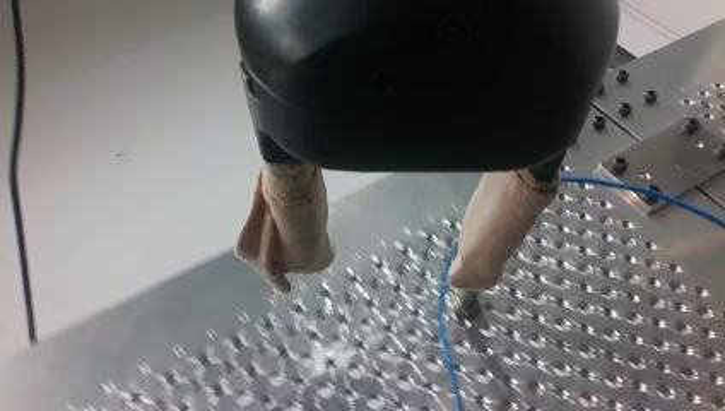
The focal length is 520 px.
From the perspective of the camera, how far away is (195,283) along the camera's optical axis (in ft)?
1.073

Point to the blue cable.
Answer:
[443,341]

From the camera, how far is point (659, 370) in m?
0.296

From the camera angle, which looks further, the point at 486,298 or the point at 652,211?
the point at 652,211

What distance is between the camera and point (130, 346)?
303 millimetres

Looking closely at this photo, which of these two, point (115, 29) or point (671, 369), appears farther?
point (115, 29)

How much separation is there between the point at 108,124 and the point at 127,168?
0.518ft

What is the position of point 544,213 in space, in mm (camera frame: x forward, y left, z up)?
(362, -122, 6)

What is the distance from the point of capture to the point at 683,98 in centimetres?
43.0

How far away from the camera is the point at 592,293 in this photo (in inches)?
12.78

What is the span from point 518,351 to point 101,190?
93.3 cm

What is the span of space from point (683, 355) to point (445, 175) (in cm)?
18.5

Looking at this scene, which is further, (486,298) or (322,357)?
(486,298)

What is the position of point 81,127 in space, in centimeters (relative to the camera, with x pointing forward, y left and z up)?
(112.4, 61.9, 20.2)

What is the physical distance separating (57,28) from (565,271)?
149.3cm

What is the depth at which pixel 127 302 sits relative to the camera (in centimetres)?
31.9

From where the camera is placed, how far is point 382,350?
30.3 cm

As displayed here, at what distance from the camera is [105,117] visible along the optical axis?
3.760 feet
